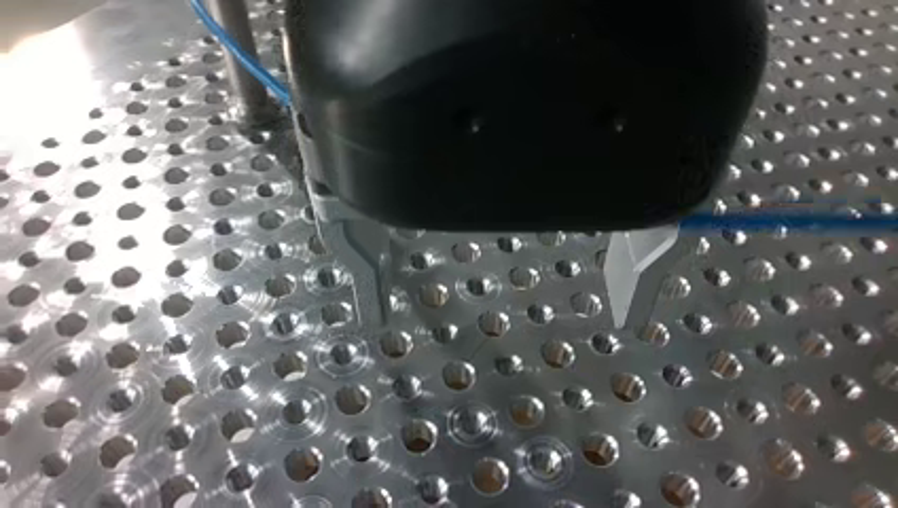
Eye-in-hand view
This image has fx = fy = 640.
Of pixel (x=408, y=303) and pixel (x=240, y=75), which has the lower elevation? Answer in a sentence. The one that's lower is pixel (x=408, y=303).
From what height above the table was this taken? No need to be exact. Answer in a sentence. The camera is 15 cm above the table.
